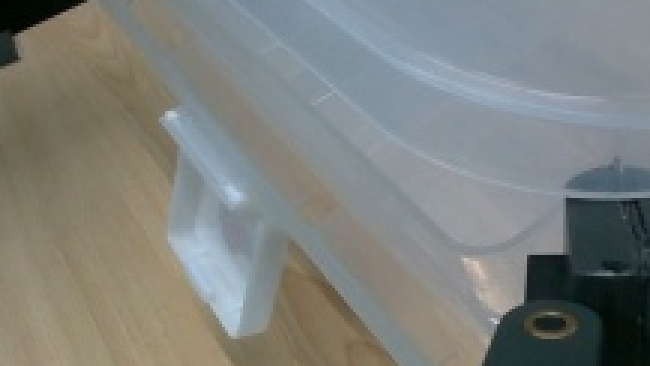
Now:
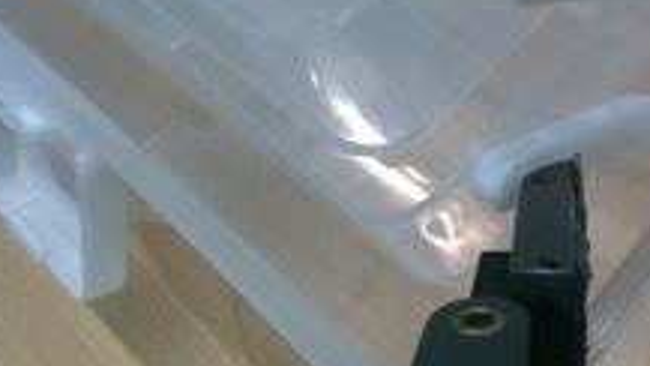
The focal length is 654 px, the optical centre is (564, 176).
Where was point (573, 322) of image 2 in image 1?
on the gripper
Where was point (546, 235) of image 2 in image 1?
on the gripper
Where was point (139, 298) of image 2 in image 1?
[273, 334]
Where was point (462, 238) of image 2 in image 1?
hidden
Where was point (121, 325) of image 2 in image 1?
[256, 355]
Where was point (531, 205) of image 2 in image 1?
on the gripper
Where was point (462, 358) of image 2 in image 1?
on the gripper
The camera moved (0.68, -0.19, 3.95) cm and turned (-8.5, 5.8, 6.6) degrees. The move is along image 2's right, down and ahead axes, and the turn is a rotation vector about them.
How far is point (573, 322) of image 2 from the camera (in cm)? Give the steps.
Match in image 1: it moves with the camera, so can't triangulate
Depth by eye: about 7.9 cm
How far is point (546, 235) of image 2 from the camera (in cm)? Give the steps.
Match in image 1: it moves with the camera, so can't triangulate
Depth by eye: about 8.7 cm
